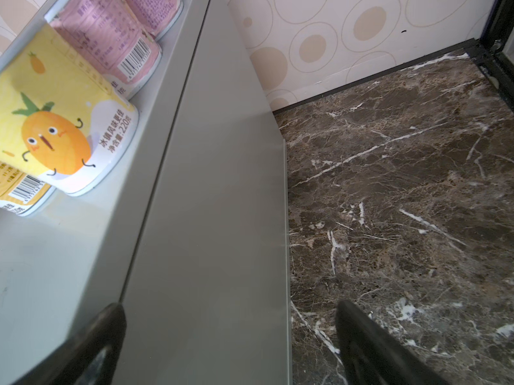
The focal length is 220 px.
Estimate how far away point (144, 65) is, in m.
0.170
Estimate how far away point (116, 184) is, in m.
0.123
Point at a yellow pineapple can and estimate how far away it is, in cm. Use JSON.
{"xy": [43, 115], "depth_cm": 10.6}
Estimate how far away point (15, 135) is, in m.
0.104
